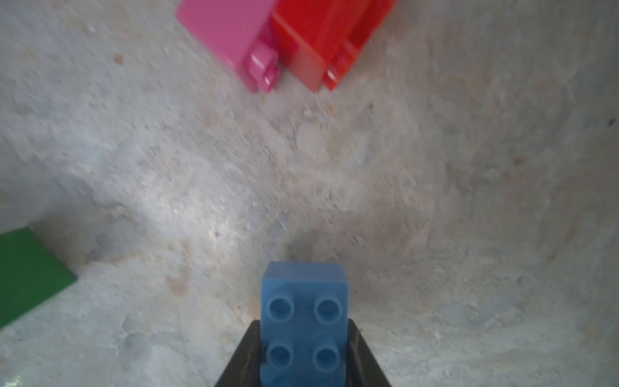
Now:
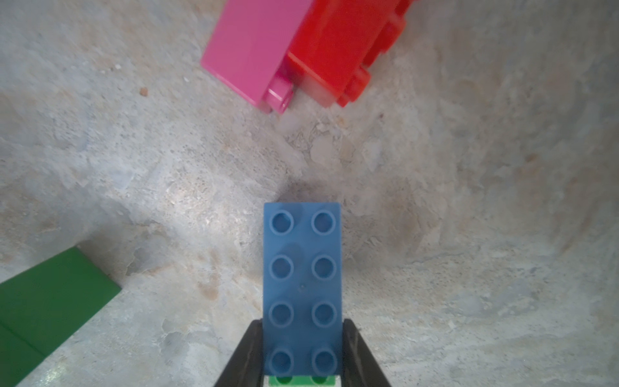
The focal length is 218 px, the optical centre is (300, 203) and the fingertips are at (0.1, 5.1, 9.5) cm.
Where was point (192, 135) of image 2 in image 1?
[169, 111]
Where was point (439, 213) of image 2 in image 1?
[427, 213]
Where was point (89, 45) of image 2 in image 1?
[61, 3]
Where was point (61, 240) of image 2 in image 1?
[10, 219]
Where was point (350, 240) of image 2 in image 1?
[335, 237]
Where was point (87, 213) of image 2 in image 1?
[44, 189]
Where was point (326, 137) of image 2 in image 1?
[313, 124]
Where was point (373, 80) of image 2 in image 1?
[364, 67]
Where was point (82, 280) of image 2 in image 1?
[28, 265]
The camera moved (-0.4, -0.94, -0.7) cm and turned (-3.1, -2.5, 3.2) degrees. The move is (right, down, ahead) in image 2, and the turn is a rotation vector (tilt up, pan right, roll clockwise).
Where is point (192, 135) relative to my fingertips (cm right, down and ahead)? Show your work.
Match in image 1: (169, 111)
Lens distortion: small
Without the rotation = (169, 111) rotated by (3.1, 2.5, -3.2) degrees = (174, 107)
Parallax in y = 107 - 135 = -28 px
Pixels from centre = 107 - 203 = -96 px
Depth = (focal length * move down - pixels from centre * move ahead) / parallax = (218 * (-0.94) - (-96) * (-0.7)) / (-28) = (-204.92 - 67.2) / (-28) = -272.12 / (-28) = 9.7 cm
Right of the camera: about -4.8 cm
Down from the camera: about -2.8 cm
From the fingertips = (right, down, depth) - fingertips = (-4.8, -2.8, 9.7) - (0.1, 5.1, 9.5) = (-4.9, -7.9, 0.2) cm
Between the fingers? no
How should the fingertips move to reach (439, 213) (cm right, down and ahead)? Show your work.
Match in image 1: (427, 213)
Lens distortion: small
Without the rotation = (427, 213) rotated by (3.1, 2.5, -3.2) degrees = (440, 194)
Parallax in y = 194 - 213 = -19 px
Pixels from centre = 194 - 203 = -9 px
Depth = (focal length * move down - pixels from centre * move ahead) / parallax = (218 * (-0.94) - (-9) * (-0.7)) / (-19) = (-204.92 - 6.3) / (-19) = -211.22 / (-19) = 11.1 cm
Right of the camera = (x - centre x) * depth / focal length = (439 - 300) * 11.1 / 218 = 7.1 cm
Down from the camera = (y - centre y) * depth / focal length = (213 - 203) * 11.1 / 218 = 0.5 cm
From the fingertips = (right, down, depth) - fingertips = (7.1, 0.5, 11.1) - (0.1, 5.1, 9.5) = (7.0, -4.6, 1.6) cm
Between the fingers? no
